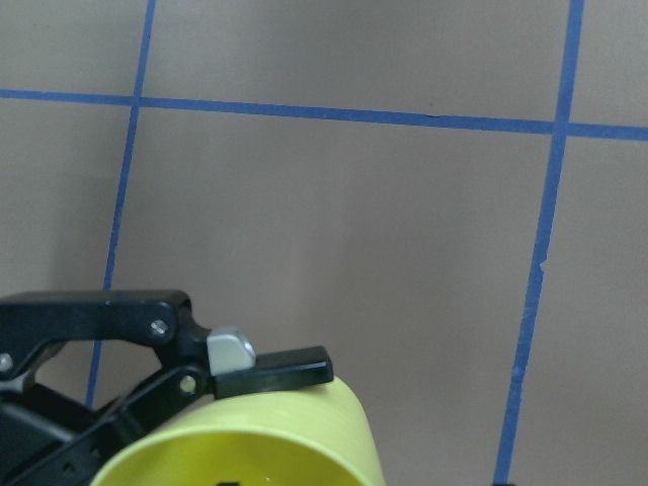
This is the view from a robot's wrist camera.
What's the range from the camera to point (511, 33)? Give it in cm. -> 36.2
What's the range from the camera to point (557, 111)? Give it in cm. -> 35.0
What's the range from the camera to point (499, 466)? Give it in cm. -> 35.2
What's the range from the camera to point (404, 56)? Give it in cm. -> 38.7
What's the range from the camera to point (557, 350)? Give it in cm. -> 34.3
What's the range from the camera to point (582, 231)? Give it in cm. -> 34.1
